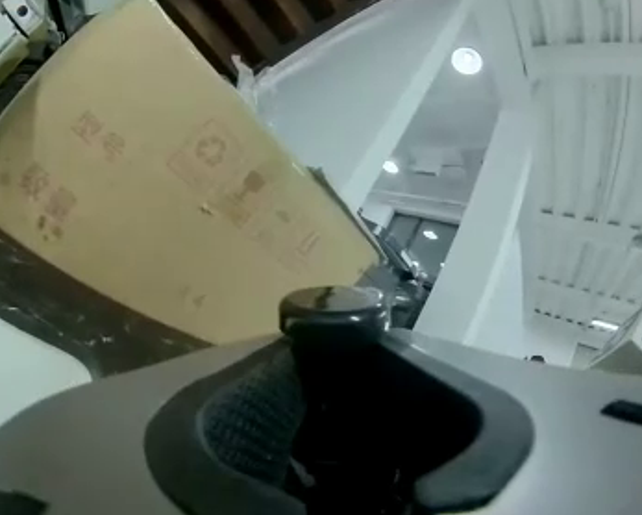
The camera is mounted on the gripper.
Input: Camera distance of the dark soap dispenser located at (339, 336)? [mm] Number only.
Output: 87
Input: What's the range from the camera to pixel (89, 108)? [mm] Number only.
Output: 194
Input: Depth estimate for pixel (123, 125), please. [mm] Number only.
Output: 217
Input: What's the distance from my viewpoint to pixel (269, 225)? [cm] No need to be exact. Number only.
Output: 35
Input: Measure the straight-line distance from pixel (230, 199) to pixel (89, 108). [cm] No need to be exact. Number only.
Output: 17
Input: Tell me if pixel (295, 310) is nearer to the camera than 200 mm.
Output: Yep
